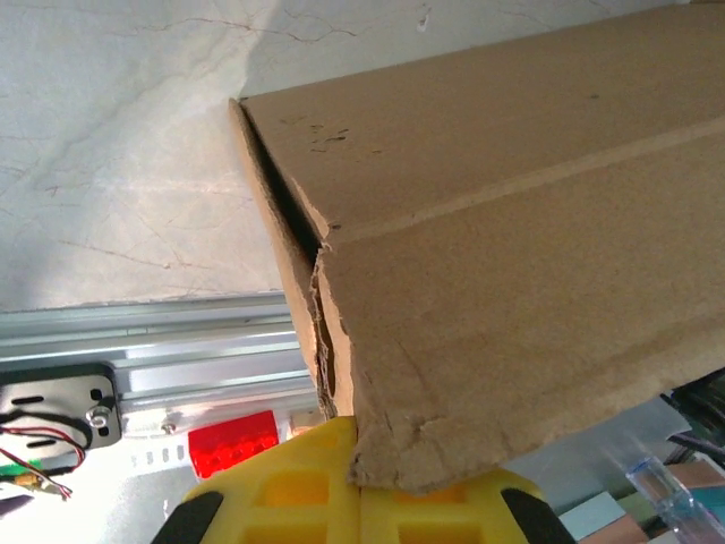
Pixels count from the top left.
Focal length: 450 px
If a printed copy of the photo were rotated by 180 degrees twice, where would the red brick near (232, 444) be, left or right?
Left
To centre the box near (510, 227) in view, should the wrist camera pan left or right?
Right
